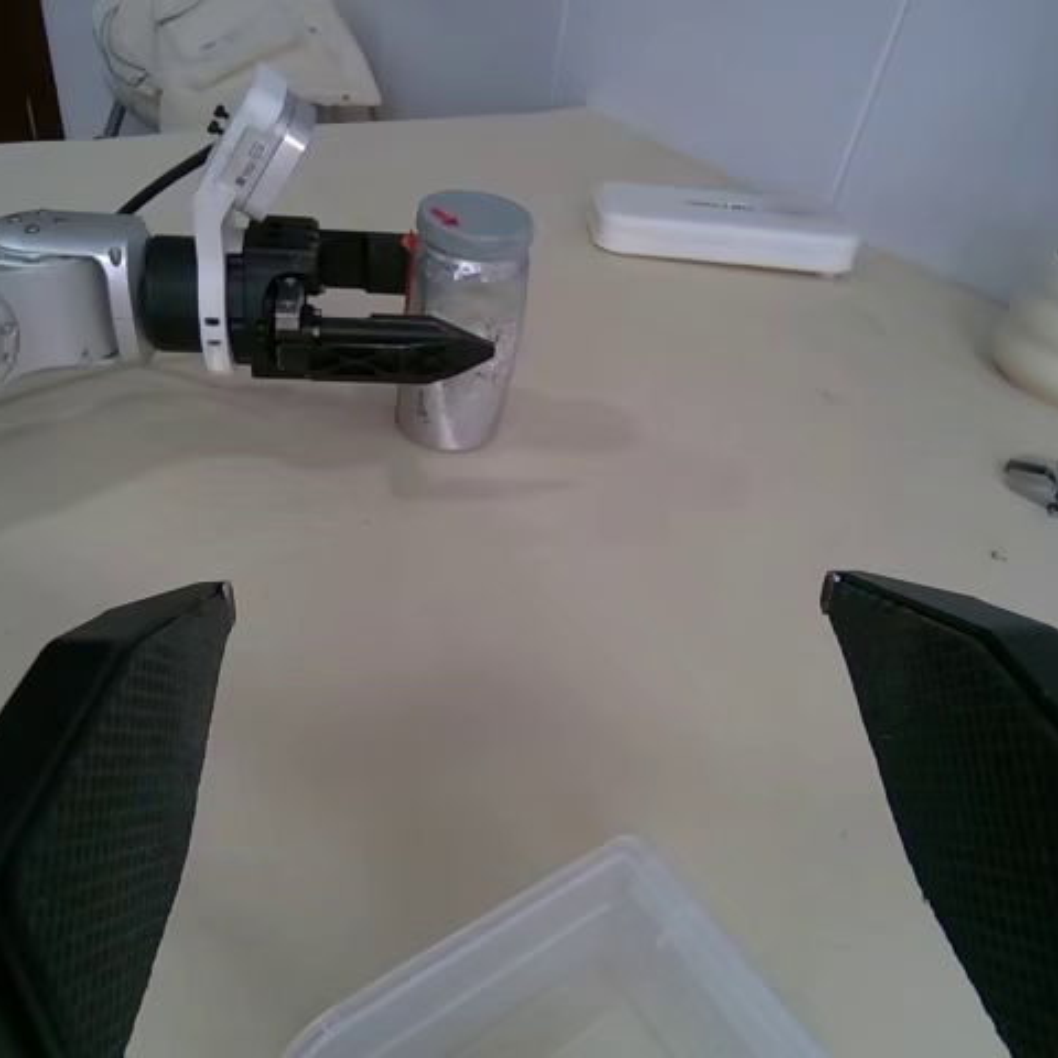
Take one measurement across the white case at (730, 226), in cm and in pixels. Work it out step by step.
Real size ≈ 21.2 cm
Edges: (592, 212), (857, 240)
Size in the image = √((857 - 592)² + (240 - 212)²) = 266 px
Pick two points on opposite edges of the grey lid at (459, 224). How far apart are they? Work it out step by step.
Real size ≈ 5.0 cm
Edges: (417, 224), (532, 224)
Size in the image = 532 - 417 = 115 px
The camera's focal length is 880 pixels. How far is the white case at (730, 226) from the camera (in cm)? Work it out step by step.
Distance from the camera = focal length × real size / size in the image = 880 × 21.2 / 266 = 70.1 cm
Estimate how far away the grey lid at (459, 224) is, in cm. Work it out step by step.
Distance from the camera = focal length × real size / size in the image = 880 × 5.0 / 115 = 38.3 cm
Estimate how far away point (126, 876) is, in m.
0.070
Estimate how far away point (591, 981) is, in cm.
23.7
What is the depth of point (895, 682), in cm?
8.8
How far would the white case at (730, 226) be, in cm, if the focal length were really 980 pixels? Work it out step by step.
Distance from the camera = focal length × real size / size in the image = 980 × 21.2 / 266 = 78.1 cm
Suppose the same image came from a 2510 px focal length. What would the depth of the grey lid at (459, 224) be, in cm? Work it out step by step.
Distance from the camera = focal length × real size / size in the image = 2510 × 5.0 / 115 = 109.1 cm
